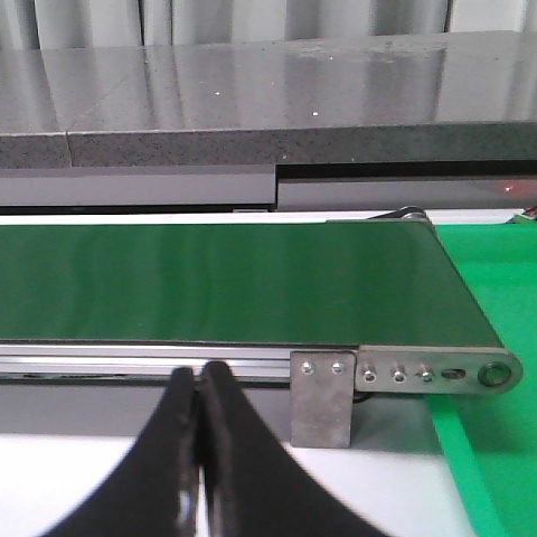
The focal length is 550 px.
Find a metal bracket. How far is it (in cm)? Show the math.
Position in the image: (322, 375)
Opposite edges: (291, 399), (351, 399)
Span in the image = 351 − 291 = 60 px
Actual span ≈ 3.3 cm
Depth = focal length × actual span ÷ span in the image = 550 × 3.3 ÷ 60 = 30.2 cm
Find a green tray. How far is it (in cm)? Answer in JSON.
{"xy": [498, 441], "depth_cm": 31.7}
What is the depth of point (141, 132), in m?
0.581
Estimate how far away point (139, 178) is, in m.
0.616
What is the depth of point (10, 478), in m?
0.318
